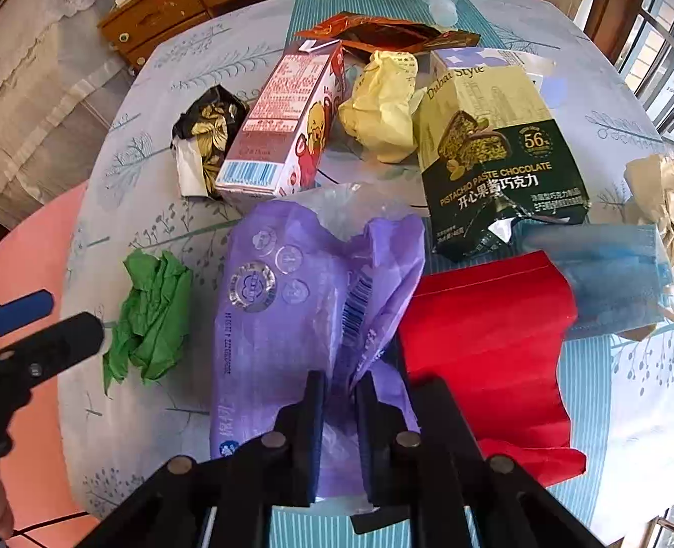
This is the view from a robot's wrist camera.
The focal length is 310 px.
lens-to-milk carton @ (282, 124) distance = 15.0 cm
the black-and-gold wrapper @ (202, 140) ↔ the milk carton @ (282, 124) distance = 5.4 cm
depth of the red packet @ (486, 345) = 12.1 cm
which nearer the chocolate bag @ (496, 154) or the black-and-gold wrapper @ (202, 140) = the chocolate bag
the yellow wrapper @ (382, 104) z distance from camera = 15.3 cm
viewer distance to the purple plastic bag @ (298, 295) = 11.5 cm
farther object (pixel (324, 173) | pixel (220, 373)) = pixel (324, 173)
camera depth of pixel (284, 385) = 11.2 cm
